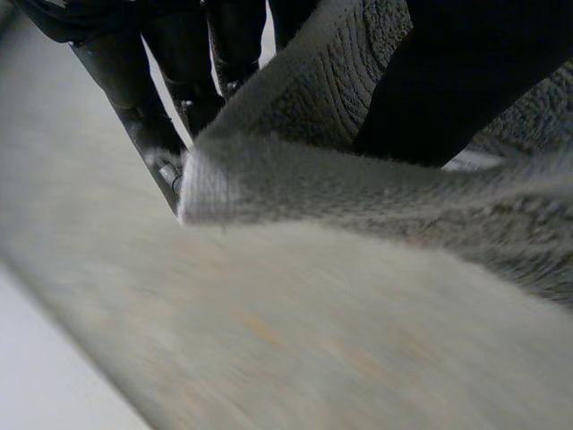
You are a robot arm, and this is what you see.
how far away is the spot at pixel 171,231 from the camera in this shot
Tell me briefly. Around 651 millimeters.
At what distance from the camera does the spot at pixel 143,189 appear? Tell me briefly. Approximately 708 millimeters.
How far back from the lens is the spot at pixel 124,200? Tell me briefly. Estimated at 719 millimeters.
quick q: the spot at pixel 158,394 farther from cam than the spot at pixel 94,245? no
Estimate how far from the lens the spot at pixel 82,381 is. Answer in a sentence. It's 580 millimeters away.
Estimate the distance from the camera to the spot at pixel 209,328. Answer in a sentence. It's about 565 millimeters away.
